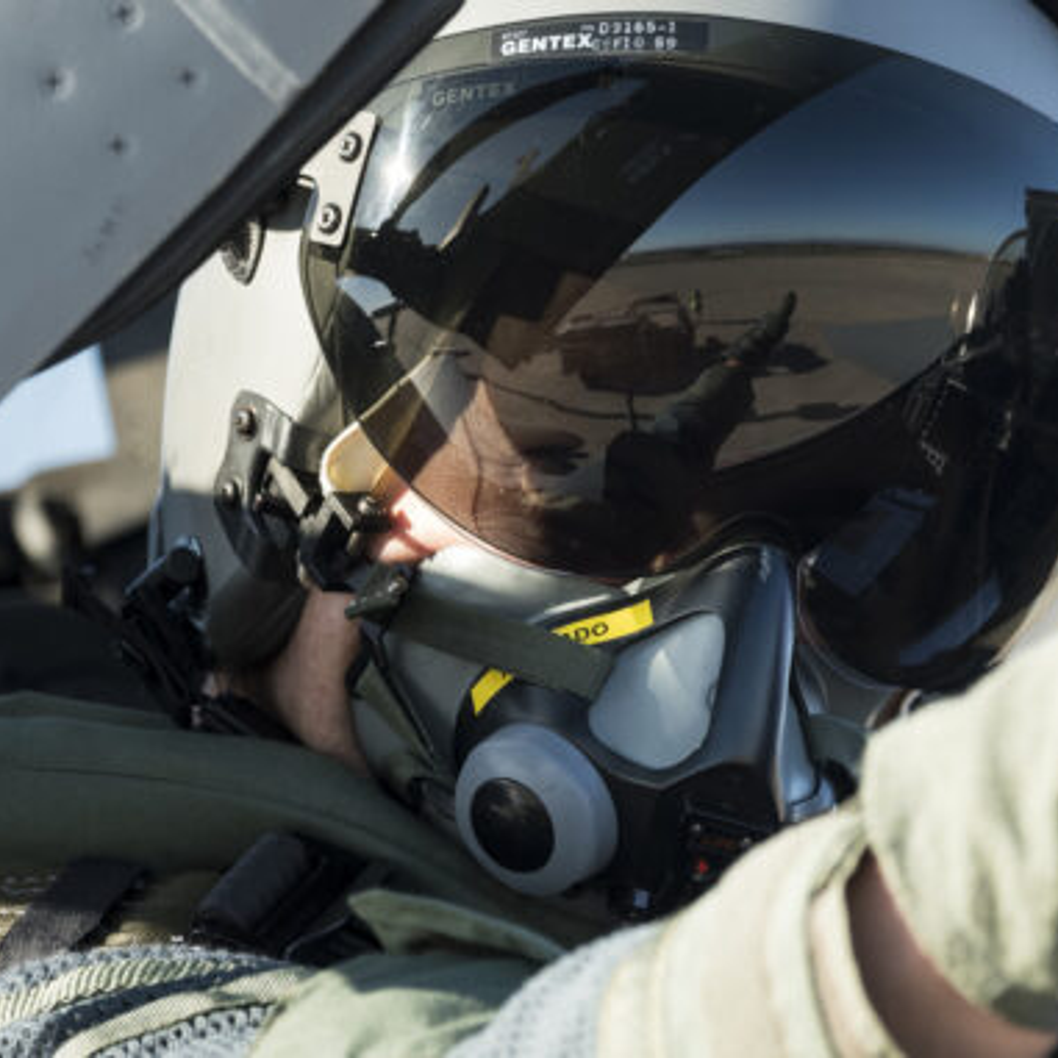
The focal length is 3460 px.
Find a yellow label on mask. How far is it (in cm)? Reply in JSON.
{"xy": [578, 634], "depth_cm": 93.2}
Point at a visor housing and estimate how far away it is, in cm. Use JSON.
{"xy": [762, 326], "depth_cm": 92.9}
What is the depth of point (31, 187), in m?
0.740
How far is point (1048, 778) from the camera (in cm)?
61.7
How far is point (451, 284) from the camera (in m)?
0.932
